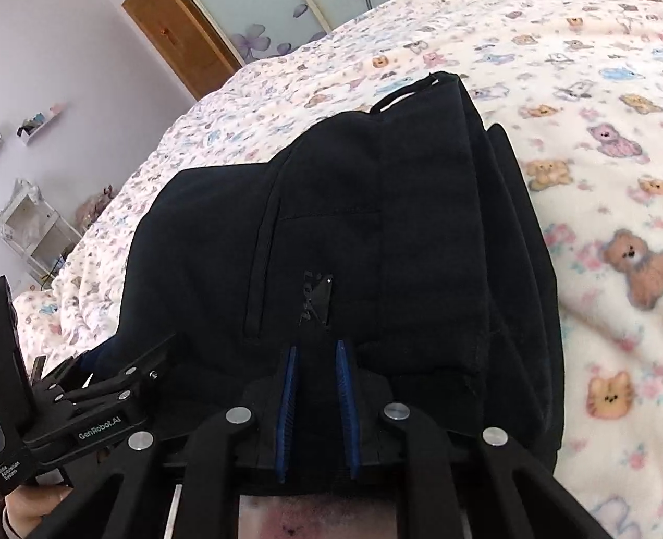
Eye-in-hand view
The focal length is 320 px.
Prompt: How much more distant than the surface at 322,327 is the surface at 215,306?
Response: 4.2 cm

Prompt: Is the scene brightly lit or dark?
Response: Brightly lit

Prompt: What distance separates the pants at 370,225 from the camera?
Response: 13.3 cm

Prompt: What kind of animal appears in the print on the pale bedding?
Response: Teddy bears

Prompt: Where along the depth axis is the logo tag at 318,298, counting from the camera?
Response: 13.6 cm

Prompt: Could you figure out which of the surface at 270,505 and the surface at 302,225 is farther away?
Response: The surface at 302,225

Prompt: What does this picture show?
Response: A gripper with two blue-edged jaws is in front of a folded black garment lying on a patterned blanket in a room.

